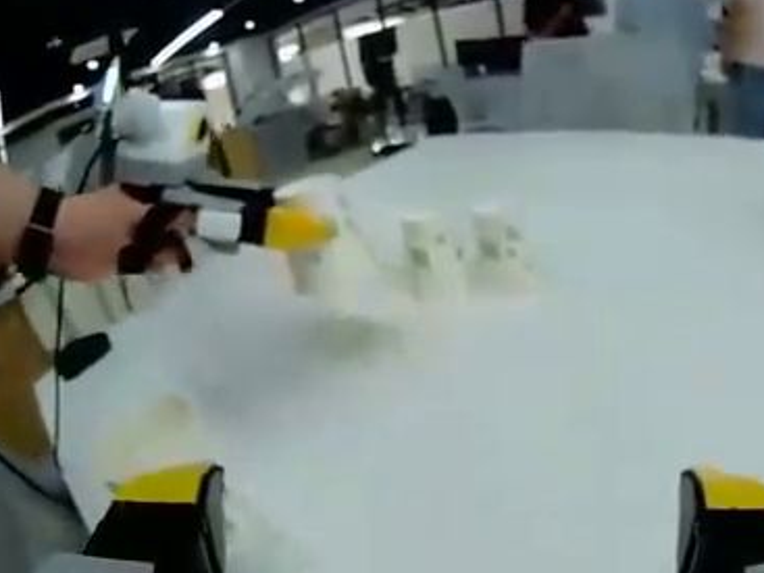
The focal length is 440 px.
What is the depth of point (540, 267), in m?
0.48
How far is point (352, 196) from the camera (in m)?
0.88
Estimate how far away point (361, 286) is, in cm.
36.1
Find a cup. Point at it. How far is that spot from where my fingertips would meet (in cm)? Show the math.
Where the fingertips would meet: pixel (483, 459), depth ≈ 12.8 cm
Cup: pixel (436, 271), depth ≈ 44.8 cm
Ahead = object depth - fingertip depth = 44.8 - 12.8 = 32.0 cm
Right of the fingertips ≈ -2.2 cm
Down from the fingertips ≈ -6.3 cm
Total distance = √(ahead² + right² + down²) = √(32.0² + (-2.2)² + (-6.3)²) = 32.7 cm
